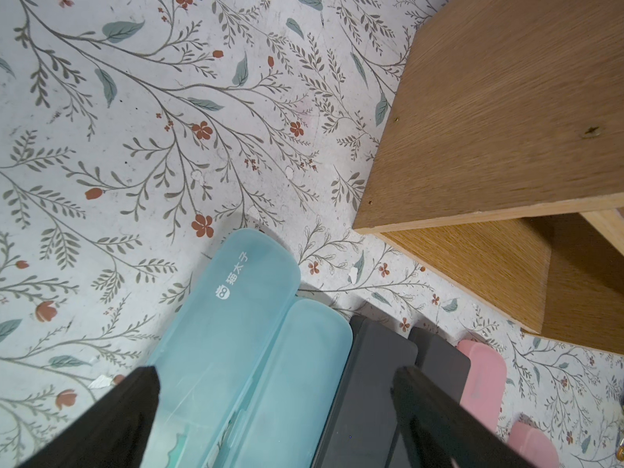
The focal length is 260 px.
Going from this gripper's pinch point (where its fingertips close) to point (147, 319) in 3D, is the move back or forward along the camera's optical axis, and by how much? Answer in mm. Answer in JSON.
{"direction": "forward", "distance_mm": 90}

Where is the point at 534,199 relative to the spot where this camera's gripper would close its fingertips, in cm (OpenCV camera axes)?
(12.6, -6.7, 5.6)

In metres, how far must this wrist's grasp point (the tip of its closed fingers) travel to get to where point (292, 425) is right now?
0.171

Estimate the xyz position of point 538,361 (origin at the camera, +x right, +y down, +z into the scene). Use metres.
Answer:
(0.323, 0.172, 0.420)

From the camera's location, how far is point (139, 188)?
187mm

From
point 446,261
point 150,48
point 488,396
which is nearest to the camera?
point 150,48

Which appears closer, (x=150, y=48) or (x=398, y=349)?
(x=150, y=48)

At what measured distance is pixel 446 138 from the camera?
22.2 cm

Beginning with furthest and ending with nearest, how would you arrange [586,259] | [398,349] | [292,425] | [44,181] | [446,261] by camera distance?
1. [586,259]
2. [446,261]
3. [398,349]
4. [292,425]
5. [44,181]

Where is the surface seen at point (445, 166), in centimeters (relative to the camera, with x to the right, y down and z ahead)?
(9.9, -4.8, 21.1)

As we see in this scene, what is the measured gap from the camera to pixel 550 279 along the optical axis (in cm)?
40.7

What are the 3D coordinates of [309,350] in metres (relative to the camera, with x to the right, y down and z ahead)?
(-0.004, 0.096, 0.232)

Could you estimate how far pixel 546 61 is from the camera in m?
0.178

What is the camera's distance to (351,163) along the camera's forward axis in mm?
285

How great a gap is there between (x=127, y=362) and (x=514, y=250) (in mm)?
452

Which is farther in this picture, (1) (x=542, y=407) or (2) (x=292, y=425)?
(1) (x=542, y=407)

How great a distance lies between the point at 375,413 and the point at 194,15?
1.208 ft

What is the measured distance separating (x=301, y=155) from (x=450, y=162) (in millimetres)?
125

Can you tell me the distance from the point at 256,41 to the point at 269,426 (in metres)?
0.324

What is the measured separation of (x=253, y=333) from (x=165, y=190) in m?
0.128

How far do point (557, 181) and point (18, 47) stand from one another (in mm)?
336

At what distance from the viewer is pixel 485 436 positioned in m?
0.067

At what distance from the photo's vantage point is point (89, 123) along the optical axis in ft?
0.568

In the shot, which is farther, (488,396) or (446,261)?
(488,396)

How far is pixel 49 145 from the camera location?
0.161m

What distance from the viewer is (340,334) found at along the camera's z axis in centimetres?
24.4

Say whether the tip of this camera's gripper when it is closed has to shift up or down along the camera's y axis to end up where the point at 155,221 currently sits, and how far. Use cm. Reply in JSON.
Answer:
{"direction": "up", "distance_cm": 5.9}
